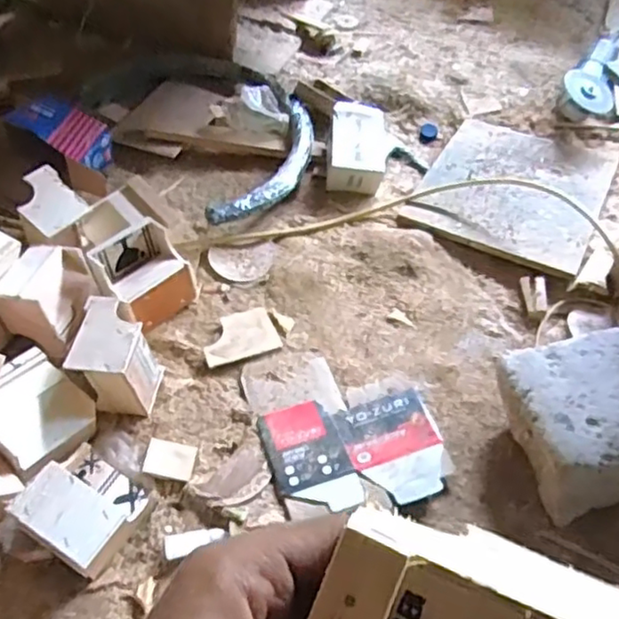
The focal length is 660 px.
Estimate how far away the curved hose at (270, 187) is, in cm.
105.7
